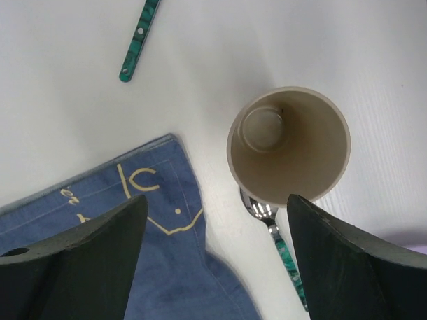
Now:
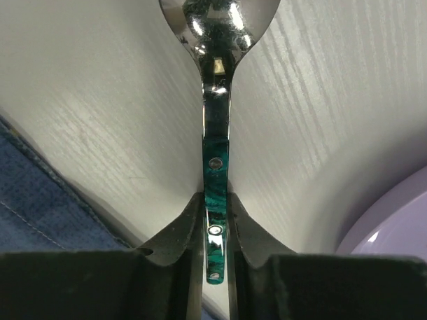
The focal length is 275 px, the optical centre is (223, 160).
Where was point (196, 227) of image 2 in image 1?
on the gripper
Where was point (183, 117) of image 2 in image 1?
[279, 227]
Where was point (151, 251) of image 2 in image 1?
on the gripper
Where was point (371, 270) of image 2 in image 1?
on the gripper
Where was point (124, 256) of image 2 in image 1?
on the gripper
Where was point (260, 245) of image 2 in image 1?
on the gripper
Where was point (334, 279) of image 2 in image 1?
on the gripper
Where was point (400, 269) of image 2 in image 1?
on the gripper
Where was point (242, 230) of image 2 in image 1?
on the gripper
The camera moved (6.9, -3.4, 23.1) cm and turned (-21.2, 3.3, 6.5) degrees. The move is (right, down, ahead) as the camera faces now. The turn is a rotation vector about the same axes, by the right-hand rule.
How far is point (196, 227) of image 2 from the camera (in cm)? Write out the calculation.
In image 1: it moves with the camera, so can't triangulate
Estimated depth ≈ 9.7 cm
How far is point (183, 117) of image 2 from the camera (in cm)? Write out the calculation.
In image 1: (279, 227)
Lens distortion: small
Without the rotation = (279, 227) rotated by (21.2, -3.3, -6.5) degrees = (263, 118)
Shift in x = 263 - 183 = 80 px
Pixels from centre = 263 - 223 = 40 px
Depth = (focal length × move right - pixels from centre × move ahead) / shift = (275 × 6.9 - 40 × 23.1) / 80 = (1897.5 - 924) / 80 = 973.5 / 80 = 12.2 cm
